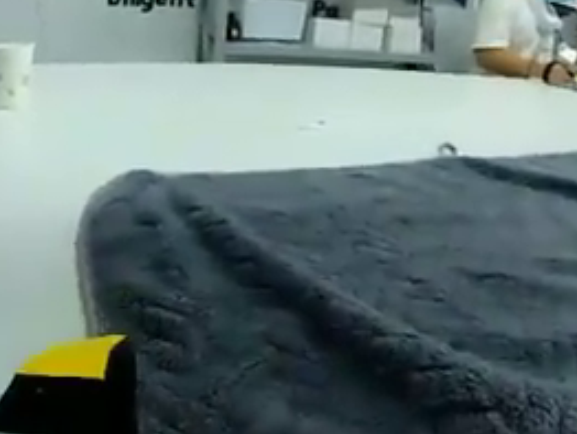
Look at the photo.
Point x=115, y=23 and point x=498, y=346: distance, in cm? 268.7
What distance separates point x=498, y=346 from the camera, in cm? 19.0
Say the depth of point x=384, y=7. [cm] 291.1
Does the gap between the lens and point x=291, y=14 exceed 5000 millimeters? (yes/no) No.
